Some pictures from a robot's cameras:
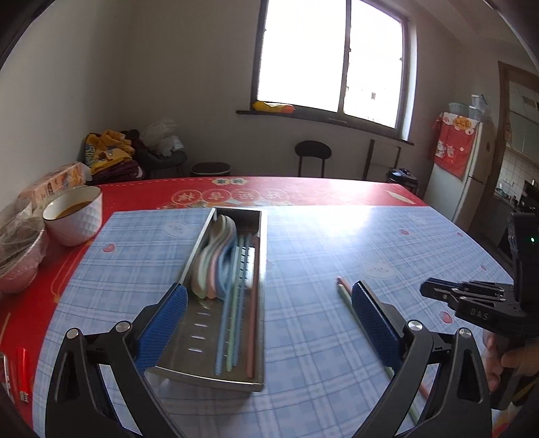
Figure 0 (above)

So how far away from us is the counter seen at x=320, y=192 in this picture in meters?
approximately 0.565 meters

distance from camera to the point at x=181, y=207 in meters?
approximately 0.426 meters

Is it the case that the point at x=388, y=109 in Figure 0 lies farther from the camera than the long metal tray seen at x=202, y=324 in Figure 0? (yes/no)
yes

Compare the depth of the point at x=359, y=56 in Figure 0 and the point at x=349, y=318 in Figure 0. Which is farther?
the point at x=359, y=56 in Figure 0

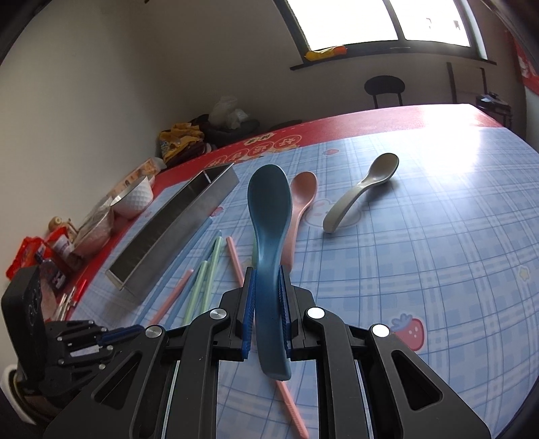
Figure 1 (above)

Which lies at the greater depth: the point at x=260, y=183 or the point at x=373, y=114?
the point at x=373, y=114

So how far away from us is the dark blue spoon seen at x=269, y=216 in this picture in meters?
approximately 0.133 meters

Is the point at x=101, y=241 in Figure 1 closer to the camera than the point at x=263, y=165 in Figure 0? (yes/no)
yes

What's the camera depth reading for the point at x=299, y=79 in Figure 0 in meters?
approximately 1.203 meters

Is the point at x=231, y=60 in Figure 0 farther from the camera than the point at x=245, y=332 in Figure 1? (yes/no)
yes

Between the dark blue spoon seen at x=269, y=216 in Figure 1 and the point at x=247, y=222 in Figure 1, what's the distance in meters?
approximately 0.144 meters

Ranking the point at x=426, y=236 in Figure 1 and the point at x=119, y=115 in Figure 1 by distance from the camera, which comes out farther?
the point at x=119, y=115 in Figure 1

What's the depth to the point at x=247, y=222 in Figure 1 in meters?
approximately 0.274 meters

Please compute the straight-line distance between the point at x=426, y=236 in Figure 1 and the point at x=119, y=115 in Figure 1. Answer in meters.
approximately 1.244 meters

